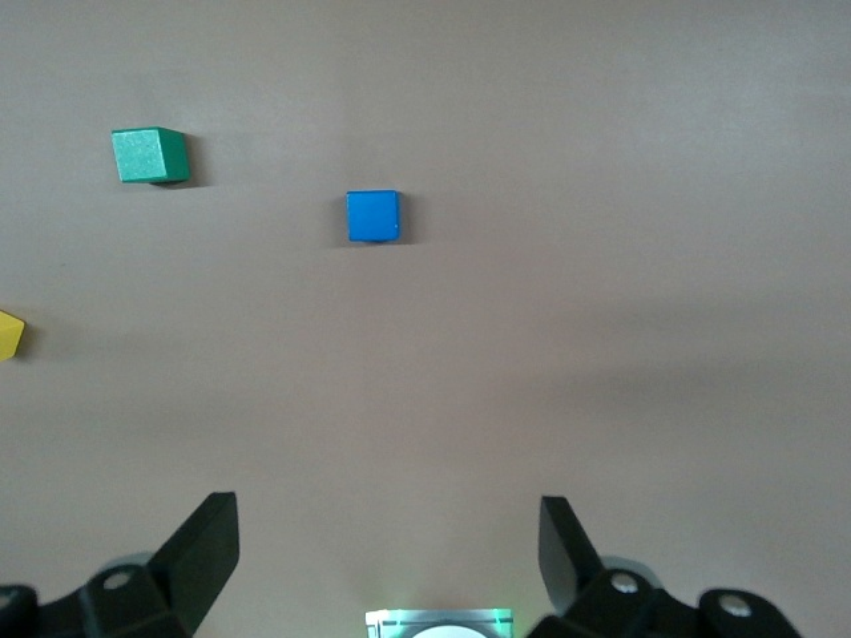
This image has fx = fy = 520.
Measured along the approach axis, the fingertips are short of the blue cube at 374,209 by 36.1 cm.
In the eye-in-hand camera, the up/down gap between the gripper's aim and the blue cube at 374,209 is 12.9 cm up.
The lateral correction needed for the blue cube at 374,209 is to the left.
